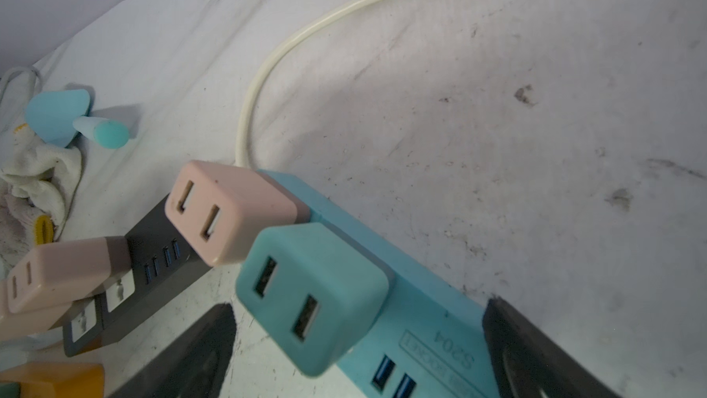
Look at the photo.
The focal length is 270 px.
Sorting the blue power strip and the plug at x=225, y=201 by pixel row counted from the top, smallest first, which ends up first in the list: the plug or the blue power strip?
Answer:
the plug
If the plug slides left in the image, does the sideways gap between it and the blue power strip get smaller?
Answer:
no
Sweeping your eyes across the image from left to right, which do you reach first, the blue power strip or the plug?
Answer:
the plug
